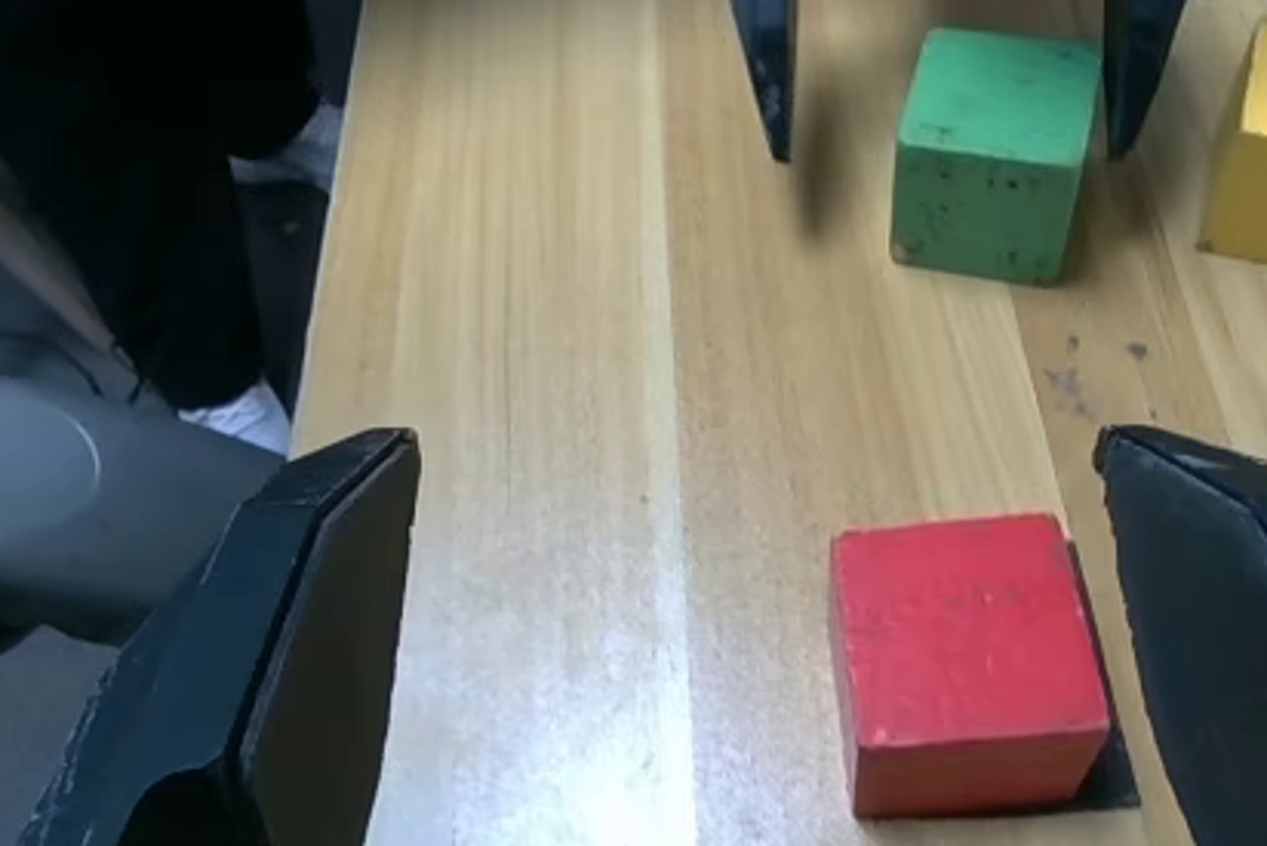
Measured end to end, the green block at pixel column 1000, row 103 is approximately 5.5 cm.
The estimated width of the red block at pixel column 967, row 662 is 4.2 cm.
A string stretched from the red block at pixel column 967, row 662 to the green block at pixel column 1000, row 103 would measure 13.2 cm.
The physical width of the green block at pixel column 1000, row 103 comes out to 3.8 cm.
